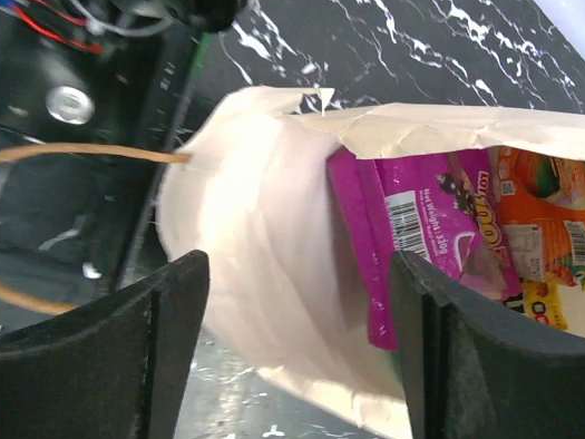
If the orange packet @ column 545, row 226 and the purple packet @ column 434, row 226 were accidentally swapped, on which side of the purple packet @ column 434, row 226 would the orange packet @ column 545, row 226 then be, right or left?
Left.
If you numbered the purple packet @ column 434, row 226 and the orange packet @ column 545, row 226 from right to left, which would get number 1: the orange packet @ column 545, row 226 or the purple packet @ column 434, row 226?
The orange packet.
